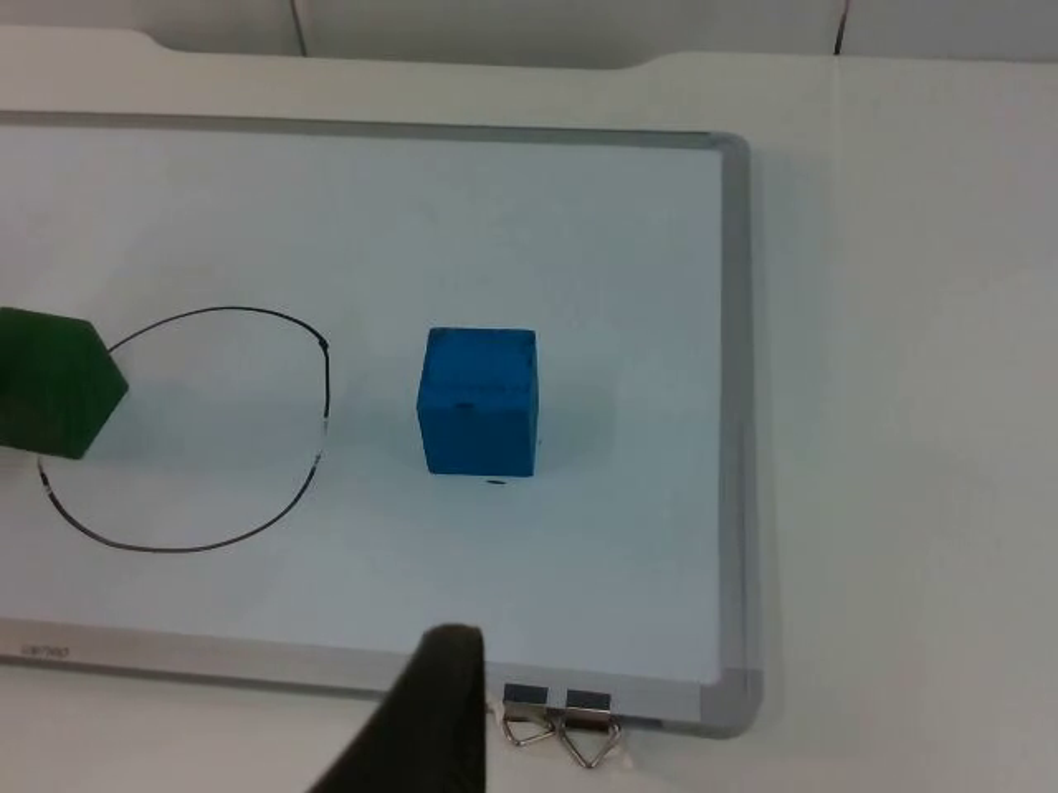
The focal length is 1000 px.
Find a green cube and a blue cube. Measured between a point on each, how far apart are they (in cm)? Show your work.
Green cube: pixel (63, 387), depth ≈ 45.3 cm
Blue cube: pixel (480, 372), depth ≈ 43.5 cm
Gap across the image ≈ 18.6 cm
Depth gap = 45.3 - 43.5 = 1.8 cm
Distance = √(gap across the image² + depth gap²) = √(18.6² + 1.8²) = 18.7 cm
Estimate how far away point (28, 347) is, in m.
0.452
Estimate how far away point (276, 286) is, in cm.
55.7
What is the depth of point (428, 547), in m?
0.440
